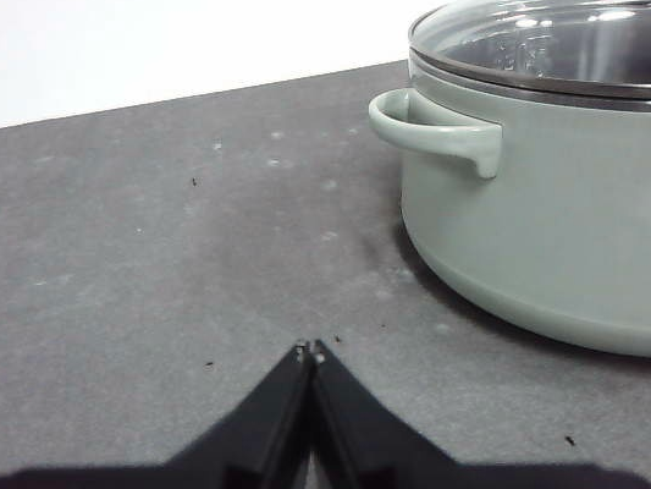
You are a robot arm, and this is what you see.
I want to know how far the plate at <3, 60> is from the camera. No plate in view, so I can't say.
